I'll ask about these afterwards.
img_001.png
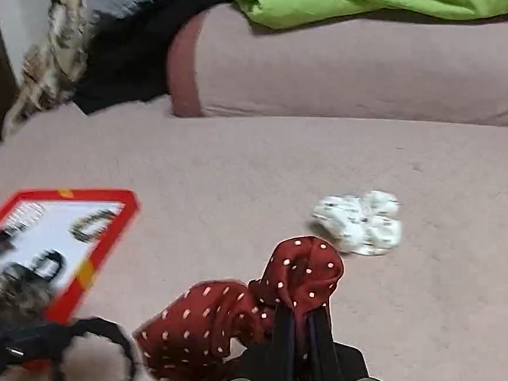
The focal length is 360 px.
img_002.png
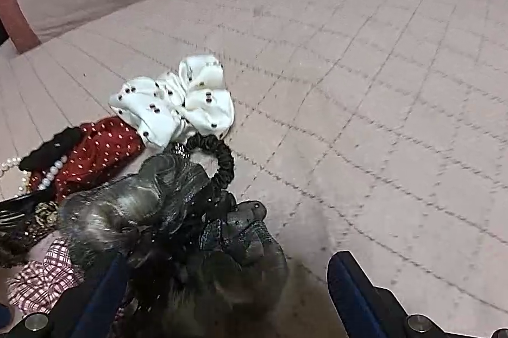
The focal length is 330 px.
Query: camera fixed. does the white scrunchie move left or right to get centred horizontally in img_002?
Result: right
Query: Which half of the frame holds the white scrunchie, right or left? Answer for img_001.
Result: right
